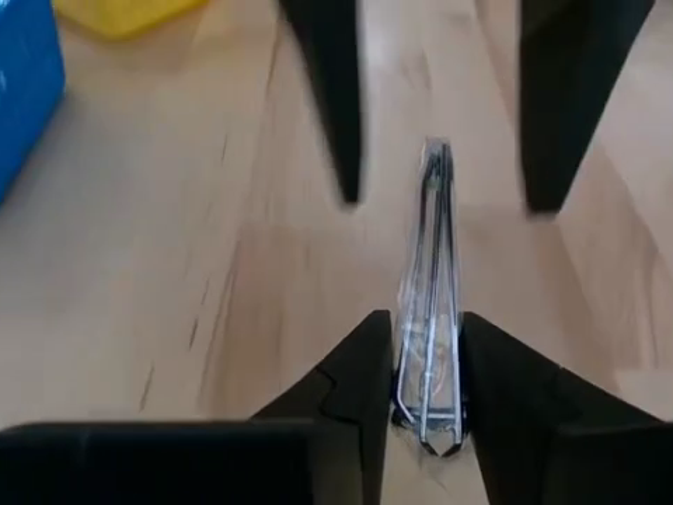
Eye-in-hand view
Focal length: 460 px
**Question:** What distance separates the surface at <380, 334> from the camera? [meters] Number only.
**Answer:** 0.091

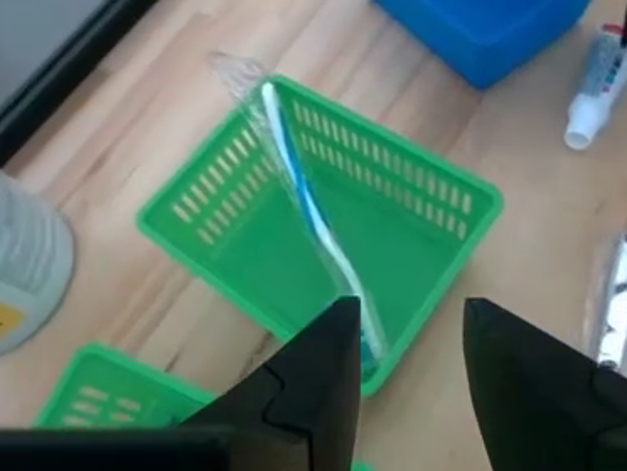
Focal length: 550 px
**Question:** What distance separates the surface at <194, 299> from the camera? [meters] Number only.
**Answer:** 0.324

